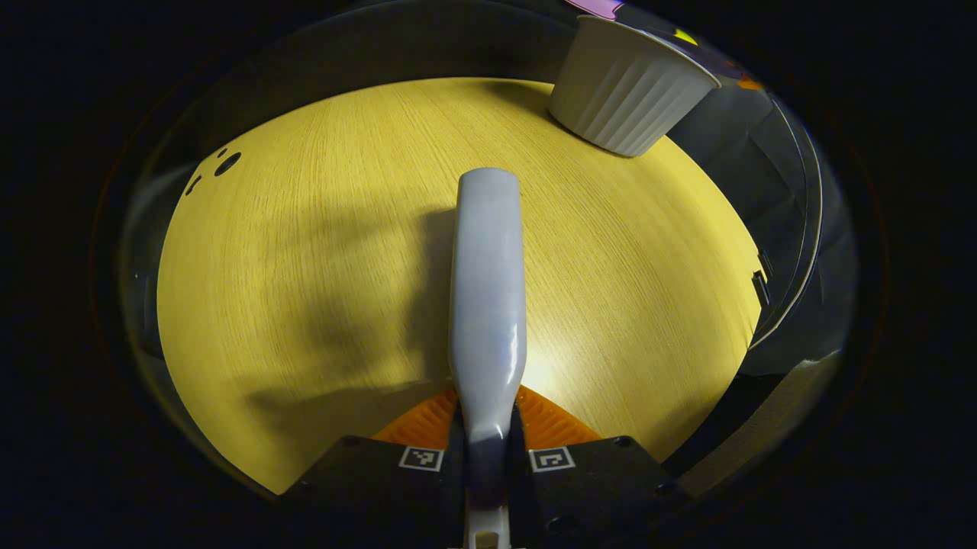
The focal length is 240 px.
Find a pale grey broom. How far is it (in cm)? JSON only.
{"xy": [488, 282], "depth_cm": 9.4}
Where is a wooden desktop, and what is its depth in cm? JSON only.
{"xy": [305, 252], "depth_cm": 13.2}
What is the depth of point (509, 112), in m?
0.23
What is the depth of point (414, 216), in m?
0.15
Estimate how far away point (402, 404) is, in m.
0.12
